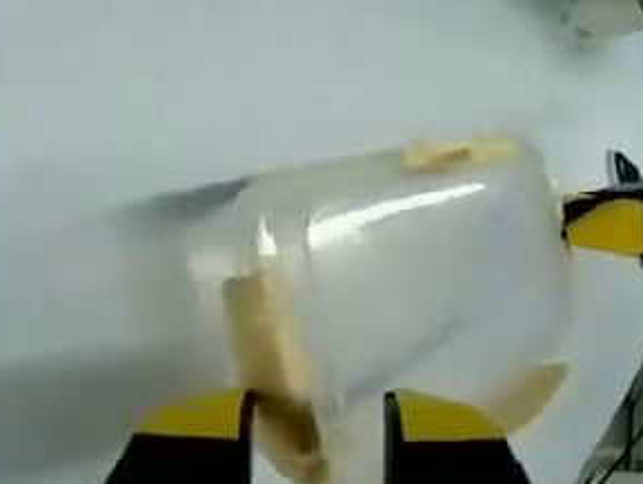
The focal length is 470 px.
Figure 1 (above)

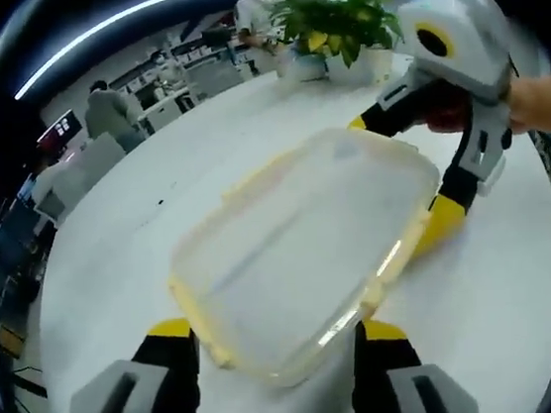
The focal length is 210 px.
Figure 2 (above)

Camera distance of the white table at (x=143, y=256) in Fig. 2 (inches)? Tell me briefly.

About 9.1 in from the camera.

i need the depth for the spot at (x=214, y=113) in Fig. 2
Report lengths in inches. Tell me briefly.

The camera is 23.8 in from the spot at (x=214, y=113) in Fig. 2.

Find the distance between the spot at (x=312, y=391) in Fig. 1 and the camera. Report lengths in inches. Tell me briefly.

I'd estimate 4.5 in.

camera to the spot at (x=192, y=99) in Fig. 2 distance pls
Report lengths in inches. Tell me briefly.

Somewhere near 87.1 in.

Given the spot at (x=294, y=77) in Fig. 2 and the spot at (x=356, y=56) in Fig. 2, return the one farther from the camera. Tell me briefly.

The spot at (x=294, y=77) in Fig. 2 is deeper.

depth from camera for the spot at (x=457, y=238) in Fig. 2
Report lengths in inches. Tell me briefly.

5.4 in, roughly.

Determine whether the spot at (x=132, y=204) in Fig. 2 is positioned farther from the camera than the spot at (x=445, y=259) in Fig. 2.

Yes.

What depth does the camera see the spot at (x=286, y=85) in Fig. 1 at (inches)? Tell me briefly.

8.2 in.

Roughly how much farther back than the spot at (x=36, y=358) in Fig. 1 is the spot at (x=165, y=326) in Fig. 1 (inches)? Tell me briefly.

It's 1.3 in farther away.

